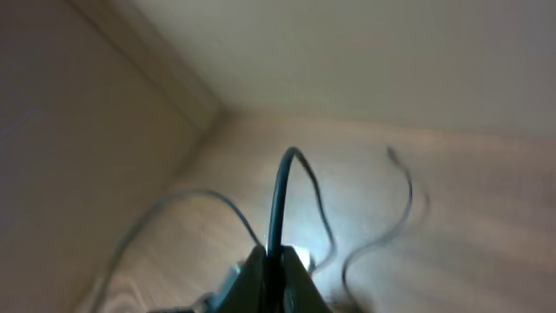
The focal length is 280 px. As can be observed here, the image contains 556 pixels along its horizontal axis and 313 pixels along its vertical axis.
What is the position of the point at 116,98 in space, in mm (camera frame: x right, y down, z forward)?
(-402, -144, 710)

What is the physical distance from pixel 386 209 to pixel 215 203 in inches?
15.41

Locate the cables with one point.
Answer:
(280,191)

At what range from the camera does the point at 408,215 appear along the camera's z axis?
17.01 inches

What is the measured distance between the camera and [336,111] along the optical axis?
616 millimetres

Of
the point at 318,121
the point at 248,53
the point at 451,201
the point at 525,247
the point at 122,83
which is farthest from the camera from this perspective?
the point at 122,83

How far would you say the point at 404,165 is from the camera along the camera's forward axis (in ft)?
1.577

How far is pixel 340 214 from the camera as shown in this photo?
491 millimetres

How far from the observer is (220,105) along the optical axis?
0.920 m

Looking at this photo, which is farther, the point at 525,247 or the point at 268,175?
the point at 268,175

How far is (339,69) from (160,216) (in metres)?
0.587

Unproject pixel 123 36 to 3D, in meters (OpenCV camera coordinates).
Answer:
(-0.377, -0.295, 0.695)

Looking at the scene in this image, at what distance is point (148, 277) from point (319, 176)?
0.458 m

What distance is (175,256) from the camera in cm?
64.2

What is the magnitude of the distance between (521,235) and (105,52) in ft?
2.831

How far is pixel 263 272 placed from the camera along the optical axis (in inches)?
2.87

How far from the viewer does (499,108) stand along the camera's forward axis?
15.49 inches

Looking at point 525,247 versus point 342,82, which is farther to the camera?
point 342,82
